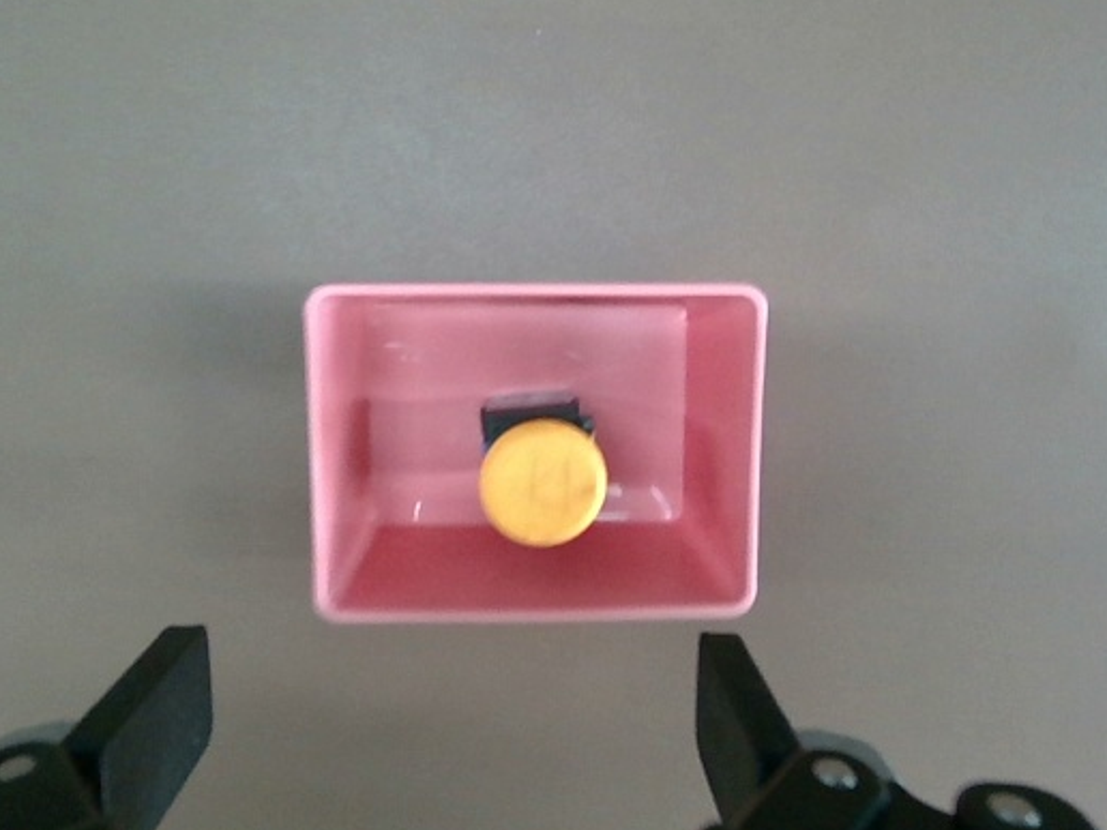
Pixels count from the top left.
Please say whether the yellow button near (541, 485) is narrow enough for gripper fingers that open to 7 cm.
Yes
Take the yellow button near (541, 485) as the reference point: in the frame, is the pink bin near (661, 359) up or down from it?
Up
